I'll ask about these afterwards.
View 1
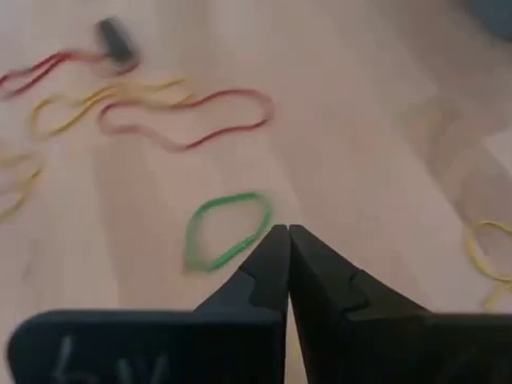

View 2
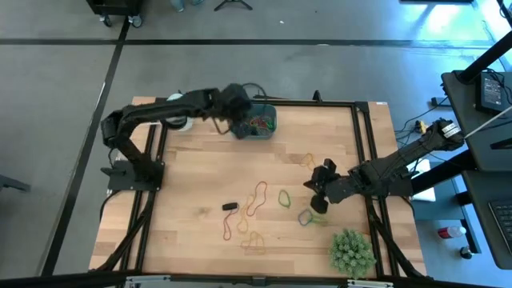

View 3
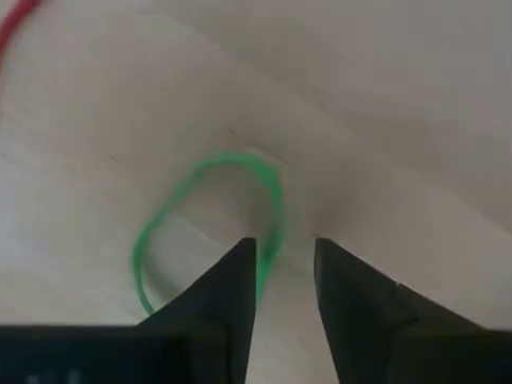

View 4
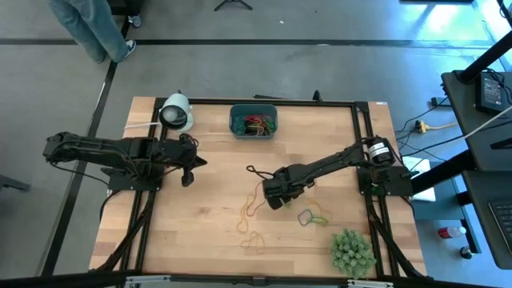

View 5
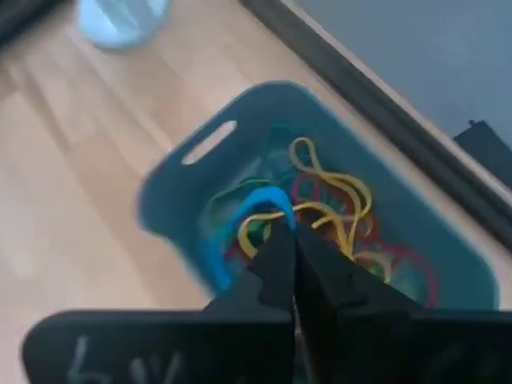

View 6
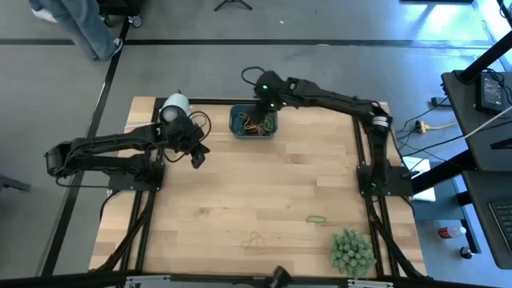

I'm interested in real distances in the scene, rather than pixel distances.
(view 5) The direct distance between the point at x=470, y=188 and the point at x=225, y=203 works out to 19.4 cm.
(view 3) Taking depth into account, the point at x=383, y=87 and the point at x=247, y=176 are 4.5 cm apart.
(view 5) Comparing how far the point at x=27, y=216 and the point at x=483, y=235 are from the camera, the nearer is the point at x=483, y=235.
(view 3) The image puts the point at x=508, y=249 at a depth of 11.5 cm.
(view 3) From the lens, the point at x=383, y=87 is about 9.5 cm away.
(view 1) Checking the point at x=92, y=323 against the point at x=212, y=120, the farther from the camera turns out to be the point at x=212, y=120.
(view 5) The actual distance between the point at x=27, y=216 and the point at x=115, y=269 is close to 11.0 cm.
